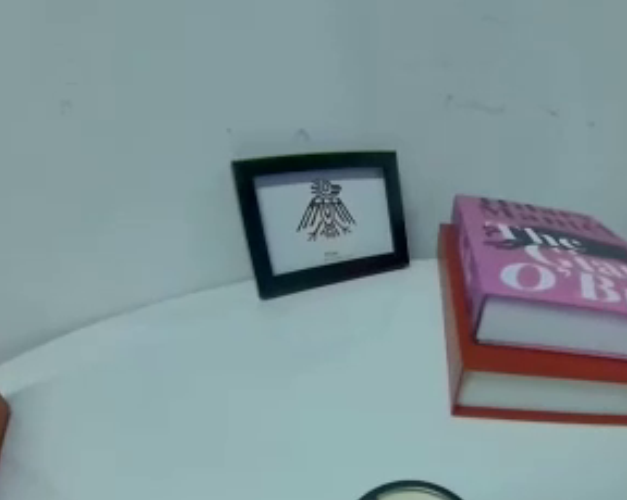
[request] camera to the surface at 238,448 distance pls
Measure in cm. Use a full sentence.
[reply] The surface at 238,448 is at a depth of 15.1 cm.
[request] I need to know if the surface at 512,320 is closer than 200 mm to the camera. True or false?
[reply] True
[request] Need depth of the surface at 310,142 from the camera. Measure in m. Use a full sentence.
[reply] Along the camera's viewing axis, the surface at 310,142 is 0.313 m out.
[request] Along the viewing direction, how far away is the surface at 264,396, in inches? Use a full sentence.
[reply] The surface at 264,396 sits 7.3 in from the camera.
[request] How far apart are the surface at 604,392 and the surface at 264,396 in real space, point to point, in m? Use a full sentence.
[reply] The actual distance between the surface at 604,392 and the surface at 264,396 is close to 0.201 m.
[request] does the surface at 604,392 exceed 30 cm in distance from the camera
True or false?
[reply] False
